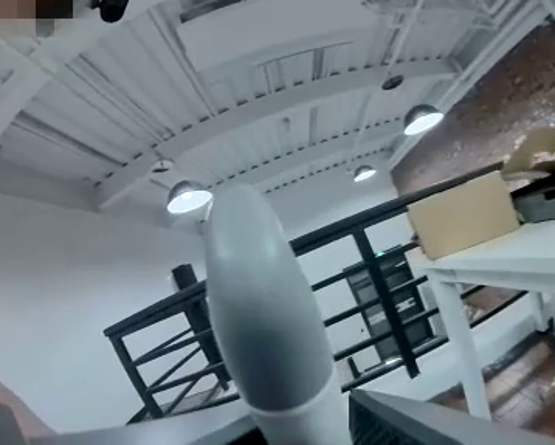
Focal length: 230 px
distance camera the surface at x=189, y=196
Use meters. about 2.638 m
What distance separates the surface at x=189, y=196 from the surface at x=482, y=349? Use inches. about 113.1 in
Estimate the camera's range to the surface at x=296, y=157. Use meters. about 4.886 m
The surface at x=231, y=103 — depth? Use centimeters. about 298.0 cm
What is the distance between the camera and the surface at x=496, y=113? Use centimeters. about 243.8 cm
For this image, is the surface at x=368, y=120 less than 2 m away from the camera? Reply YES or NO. NO
